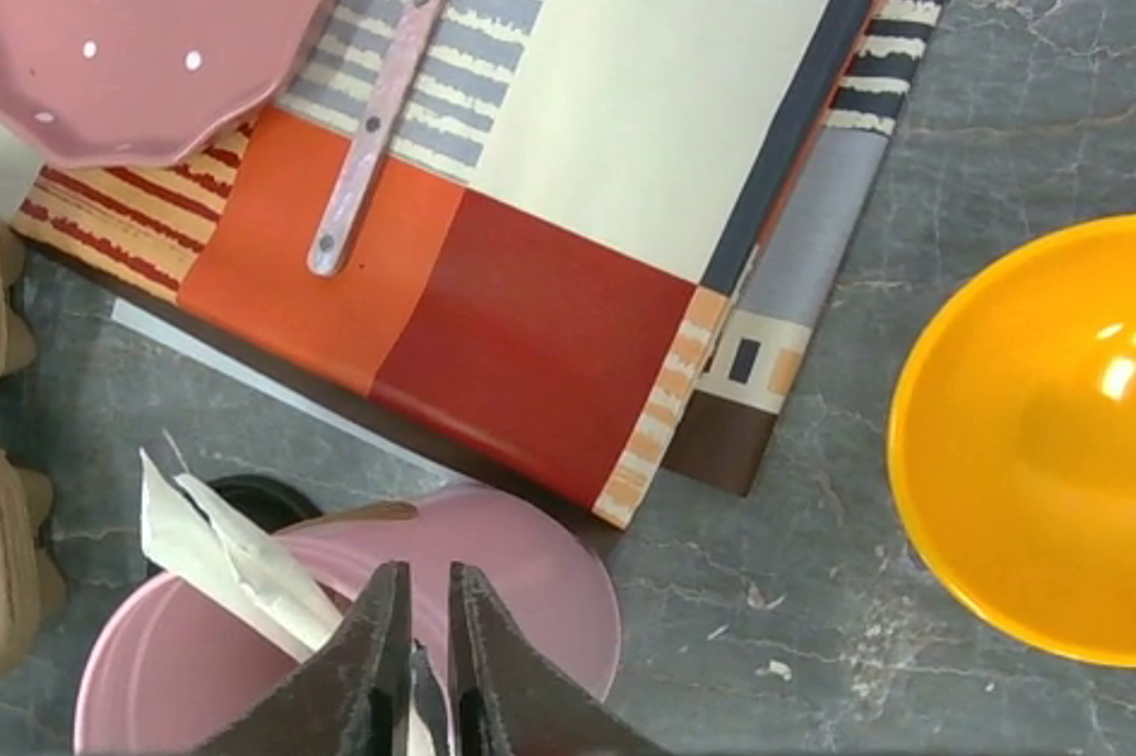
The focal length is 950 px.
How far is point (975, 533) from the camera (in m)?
0.26
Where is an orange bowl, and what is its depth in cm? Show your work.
Pixel: (1055, 410)
Edge pixels: (1052, 234), (1052, 651)
Apparent span = 651 − 234 = 417 px
True span ≈ 10.5 cm
Depth = focal length × true span / apparent span = 950 × 10.5 / 417 = 23.9 cm
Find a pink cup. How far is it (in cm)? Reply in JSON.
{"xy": [176, 668], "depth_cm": 24.8}
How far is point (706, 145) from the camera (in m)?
0.31
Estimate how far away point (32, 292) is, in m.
0.41
